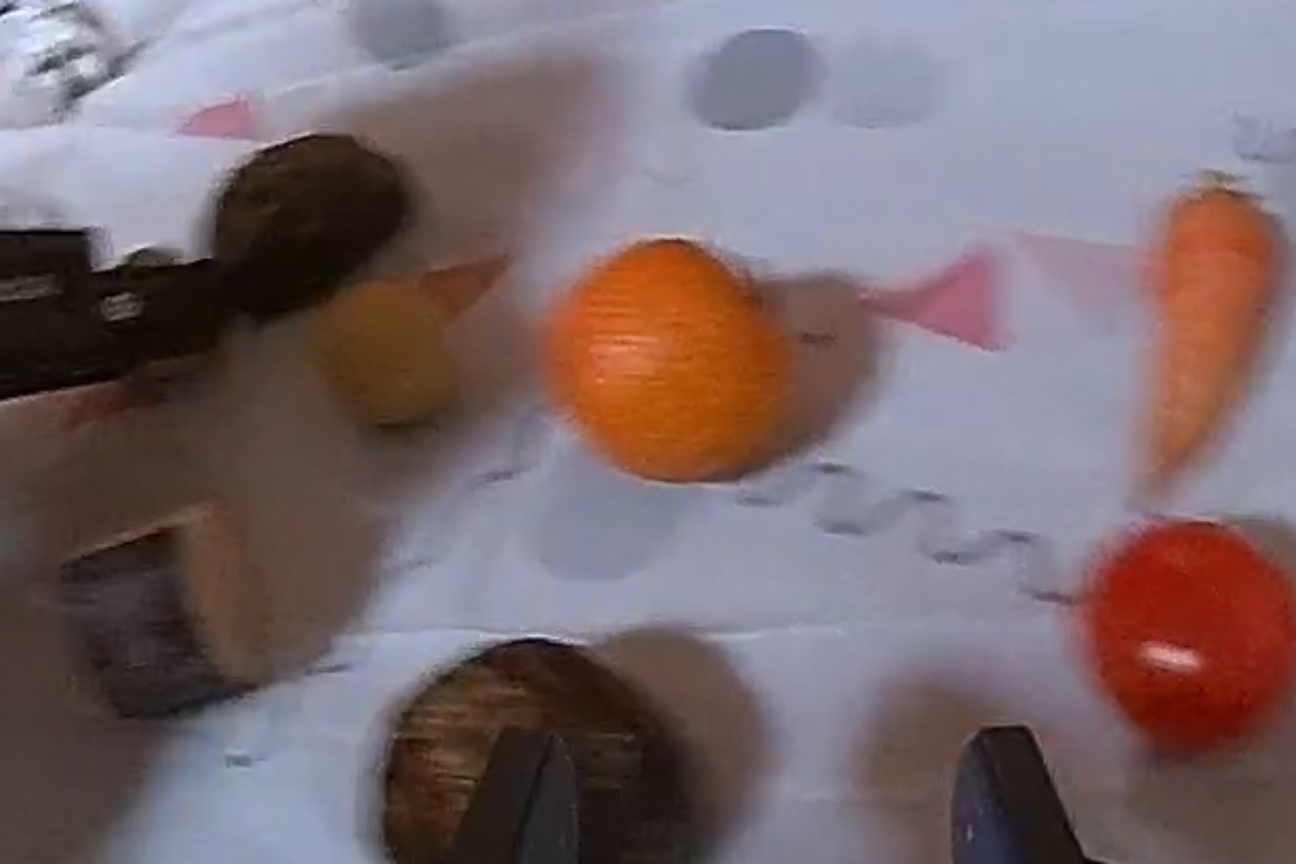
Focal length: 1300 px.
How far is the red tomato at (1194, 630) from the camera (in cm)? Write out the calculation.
Physical size ~ 2.6 cm
Endpoints: (1118, 707), (1268, 557)
Apparent size = sqrt((1268 - 1118)**2 + (707 - 557)**2) = 212 px
Distance = focal length * physical size / apparent size = 1300 * 2.6 / 212 = 15.9 cm
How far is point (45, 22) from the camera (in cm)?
36.8
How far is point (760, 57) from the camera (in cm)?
28.5
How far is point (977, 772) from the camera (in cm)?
11.1
